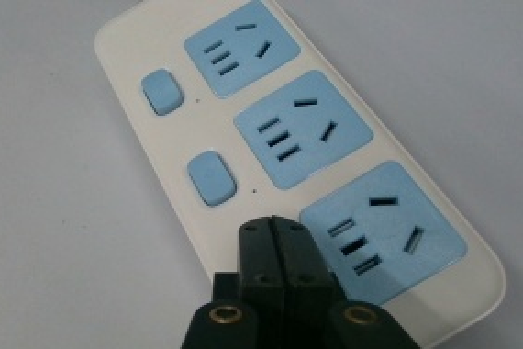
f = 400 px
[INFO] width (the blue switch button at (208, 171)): 1.2 cm
